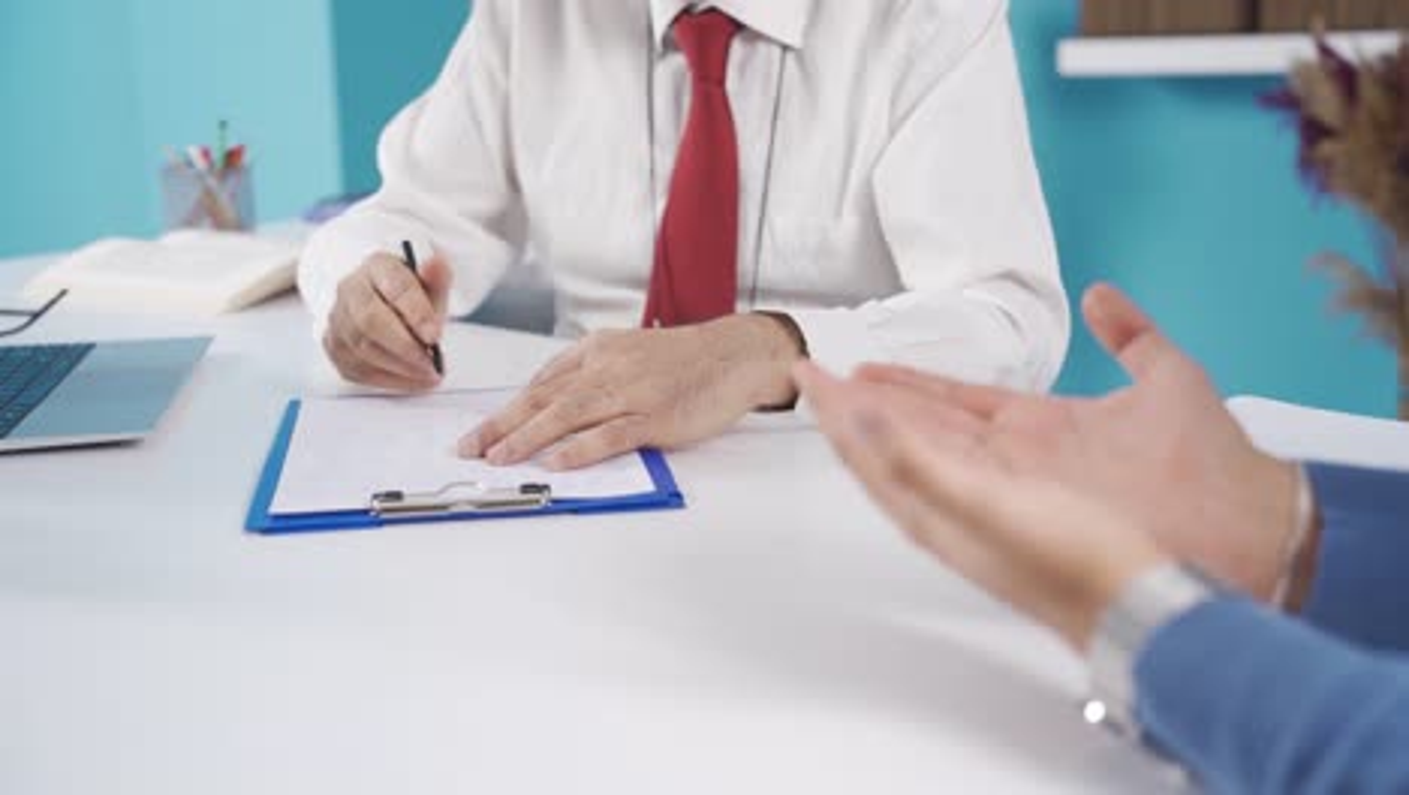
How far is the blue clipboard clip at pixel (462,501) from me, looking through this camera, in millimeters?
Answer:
Approx. 1195 millimeters.
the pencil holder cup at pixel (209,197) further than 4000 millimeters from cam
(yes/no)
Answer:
No.
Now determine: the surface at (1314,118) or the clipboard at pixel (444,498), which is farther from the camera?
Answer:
The clipboard at pixel (444,498).
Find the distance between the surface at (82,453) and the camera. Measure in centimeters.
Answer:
Approx. 134.9 centimeters.
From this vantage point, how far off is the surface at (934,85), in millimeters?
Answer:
Approx. 1606 millimeters.
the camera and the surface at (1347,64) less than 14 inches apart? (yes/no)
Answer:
No.
